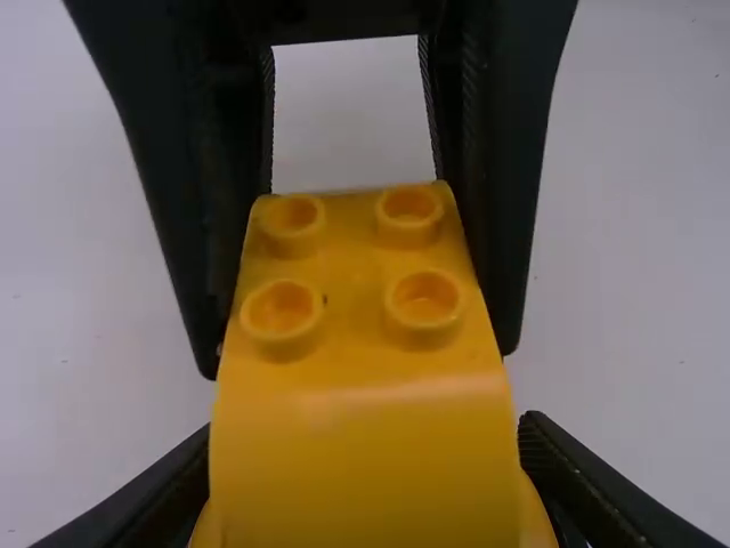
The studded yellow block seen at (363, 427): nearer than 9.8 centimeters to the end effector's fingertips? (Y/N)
Y
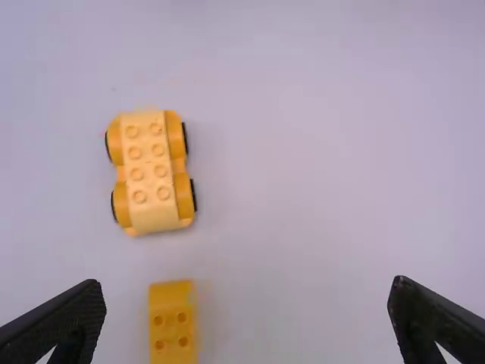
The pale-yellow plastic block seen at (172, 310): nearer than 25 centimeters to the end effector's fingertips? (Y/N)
Y
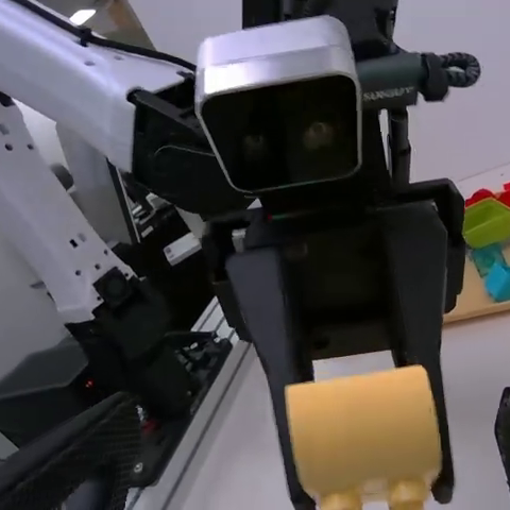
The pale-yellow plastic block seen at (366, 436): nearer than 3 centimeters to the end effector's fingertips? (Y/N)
Y
